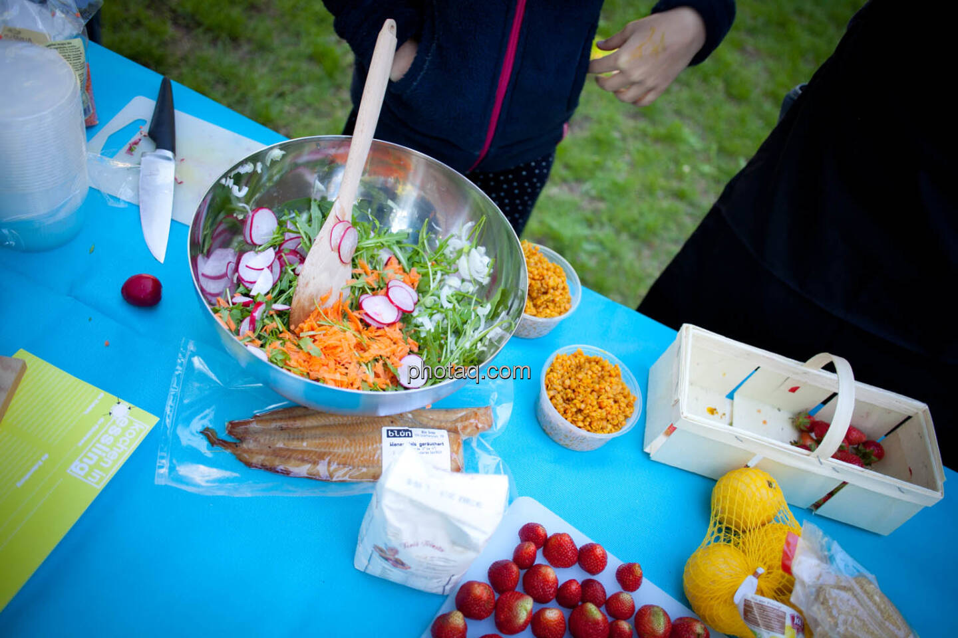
Weighing the wooden spoon against the wooden basket for camera distance, the nearer is the wooden spoon.
Seen from the camera, the stainless steel mixing bowl at (395,208) lies at a depth of 70 cm.
By my estimate, the clear plastic bag at (247,396) is 62 cm from the camera.
The distance between the camera and the black-handled knife comes out to 69 cm.
